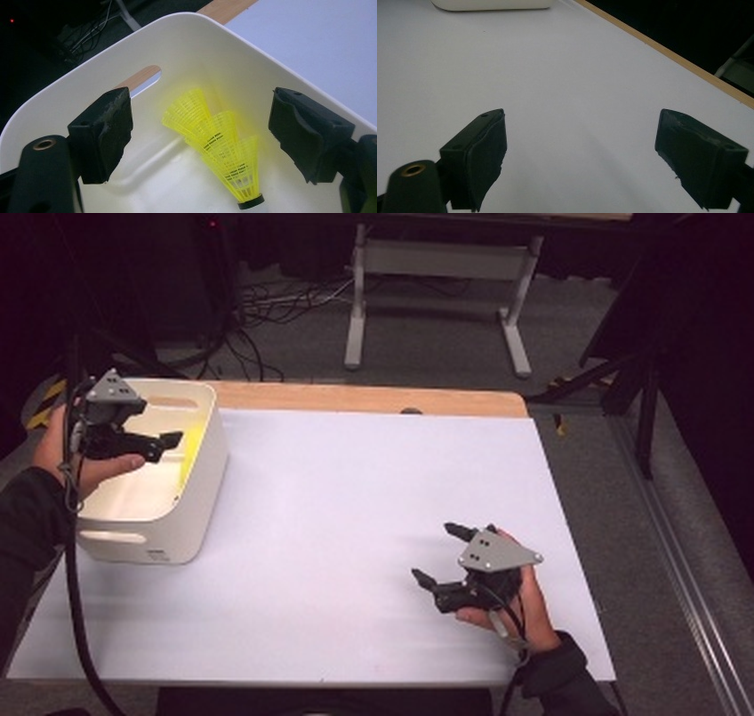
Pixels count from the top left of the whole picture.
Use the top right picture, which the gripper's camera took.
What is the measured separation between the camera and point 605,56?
33.3 centimetres

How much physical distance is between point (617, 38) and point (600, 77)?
0.163 meters

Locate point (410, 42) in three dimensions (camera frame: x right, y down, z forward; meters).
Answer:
(-0.204, -0.085, 0.253)

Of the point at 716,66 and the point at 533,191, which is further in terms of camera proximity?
the point at 716,66

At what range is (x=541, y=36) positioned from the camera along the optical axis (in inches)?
13.32

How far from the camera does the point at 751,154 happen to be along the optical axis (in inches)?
9.17

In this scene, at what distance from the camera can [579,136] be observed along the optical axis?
20.0 cm

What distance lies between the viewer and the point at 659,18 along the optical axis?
4.267 ft

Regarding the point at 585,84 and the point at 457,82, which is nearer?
the point at 457,82

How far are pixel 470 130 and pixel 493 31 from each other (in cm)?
28.9

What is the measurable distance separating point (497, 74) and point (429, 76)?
2.90 inches

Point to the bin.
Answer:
[493, 4]

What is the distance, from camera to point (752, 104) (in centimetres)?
35.7

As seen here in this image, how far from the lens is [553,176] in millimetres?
164

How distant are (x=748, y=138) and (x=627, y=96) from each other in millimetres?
166

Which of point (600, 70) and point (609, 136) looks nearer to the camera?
point (609, 136)

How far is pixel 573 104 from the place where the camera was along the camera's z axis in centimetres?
23.1

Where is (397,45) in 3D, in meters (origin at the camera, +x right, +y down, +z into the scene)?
(-0.212, -0.077, 0.243)
